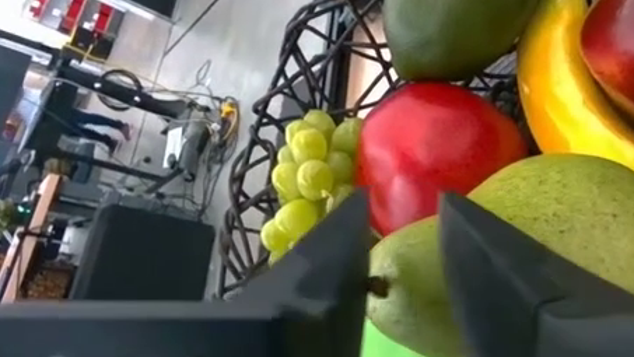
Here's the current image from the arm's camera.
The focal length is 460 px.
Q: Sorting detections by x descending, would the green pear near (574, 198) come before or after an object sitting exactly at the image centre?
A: Before.
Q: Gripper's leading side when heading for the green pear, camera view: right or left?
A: Right.
